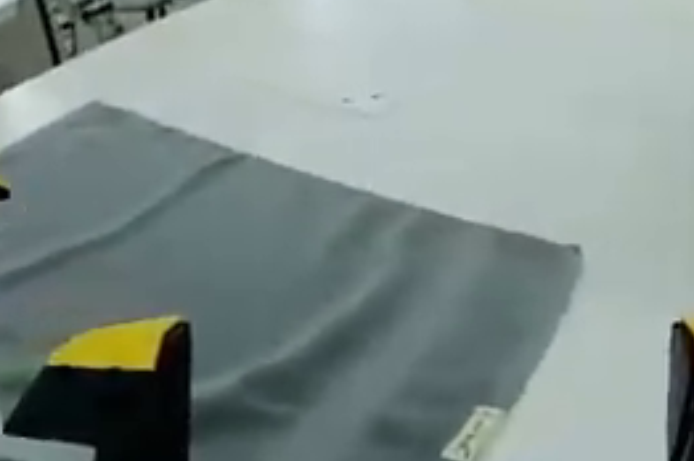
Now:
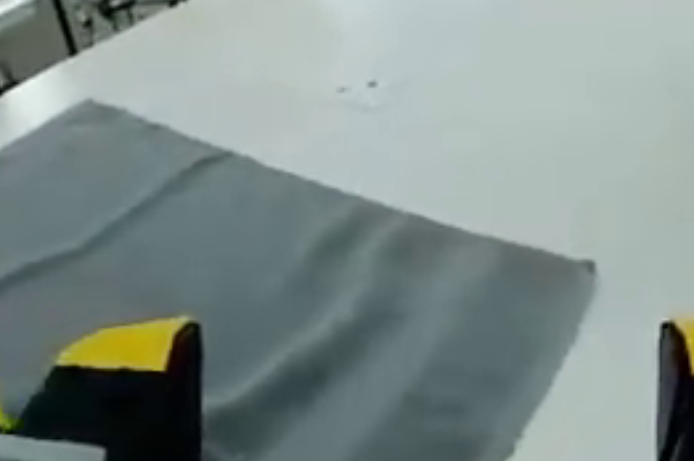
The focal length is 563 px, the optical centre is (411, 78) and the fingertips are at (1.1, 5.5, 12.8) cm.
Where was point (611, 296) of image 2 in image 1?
[595, 273]
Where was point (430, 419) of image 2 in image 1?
[451, 372]
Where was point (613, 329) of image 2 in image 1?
[601, 300]
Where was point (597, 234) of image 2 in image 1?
[580, 223]
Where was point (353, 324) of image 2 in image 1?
[382, 297]
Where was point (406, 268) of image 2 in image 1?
[422, 251]
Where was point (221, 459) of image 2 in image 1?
[268, 410]
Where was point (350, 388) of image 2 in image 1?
[382, 349]
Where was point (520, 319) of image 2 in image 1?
[519, 292]
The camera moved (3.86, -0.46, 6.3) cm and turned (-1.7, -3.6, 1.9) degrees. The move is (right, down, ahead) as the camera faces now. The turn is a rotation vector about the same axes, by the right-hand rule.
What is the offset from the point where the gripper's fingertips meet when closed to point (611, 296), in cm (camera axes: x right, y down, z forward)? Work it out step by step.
Same point in image 1: (595, 273)
Lens distortion: too large to triangulate
Depth ≈ 28.4 cm
Right of the camera ≈ 11.2 cm
Down from the camera ≈ 12.2 cm
Offset = (right, down, depth) - fingertips = (11.2, 12.2, 28.4) - (1.1, 5.5, 12.8) = (10.1, 6.7, 15.6) cm
Between the fingers? no
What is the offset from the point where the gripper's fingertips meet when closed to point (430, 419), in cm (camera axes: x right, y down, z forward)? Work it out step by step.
Same point in image 1: (451, 372)
Lens distortion: too large to triangulate
Depth ≈ 23.5 cm
Right of the camera ≈ 0.9 cm
Down from the camera ≈ 16.5 cm
Offset = (right, down, depth) - fingertips = (0.9, 16.5, 23.5) - (1.1, 5.5, 12.8) = (-0.2, 11.0, 10.7) cm
Between the fingers? no
